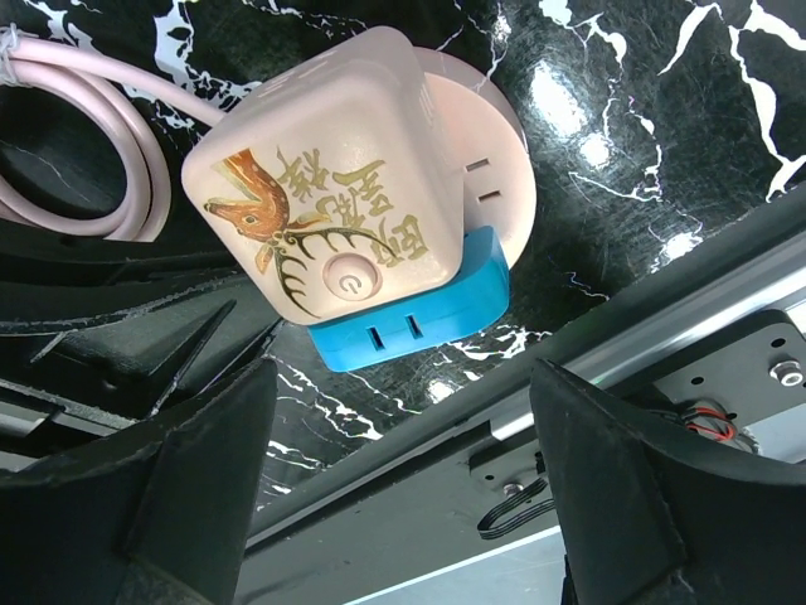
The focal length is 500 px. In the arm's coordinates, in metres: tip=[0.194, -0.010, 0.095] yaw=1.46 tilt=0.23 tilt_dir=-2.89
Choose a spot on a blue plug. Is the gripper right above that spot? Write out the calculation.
Blue plug: pixel (441, 315)
Spot straight below the gripper: (403, 364)
Offset right in the image ≈ 0.011 m
Offset up in the image ≈ 0.019 m
Image right, in the arm's axes = (cos(yaw), sin(yaw)) = (cos(1.46), sin(1.46)) = (0.111, 0.994)
Image up, in the arm's axes = (-sin(yaw), cos(yaw)) = (-0.994, 0.111)
Move = offset right × image right + offset up × image up = 0.011 × (0.111, 0.994) + 0.019 × (-0.994, 0.111) = (-0.018, 0.013) m
New position = tip + move = (0.194, -0.010) + (-0.018, 0.013) = (0.176, 0.003) m
Length of the move = √((-0.018)² + 0.013²) = 0.022 m
Lined up (within 0.02 m)? 0.022 ≥ 0.02, so no
